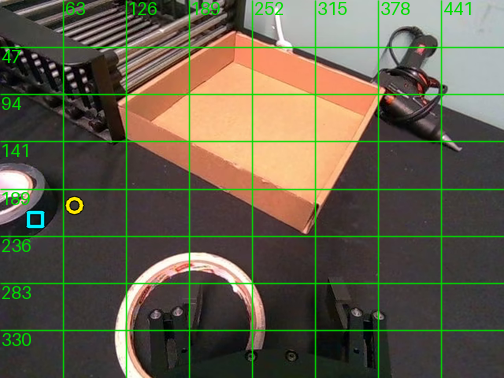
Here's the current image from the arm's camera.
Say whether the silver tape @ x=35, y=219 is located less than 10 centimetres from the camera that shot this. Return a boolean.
false
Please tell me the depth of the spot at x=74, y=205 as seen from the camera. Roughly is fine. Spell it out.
twenty-five centimetres
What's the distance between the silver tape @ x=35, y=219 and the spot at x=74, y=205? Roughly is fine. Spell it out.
three centimetres
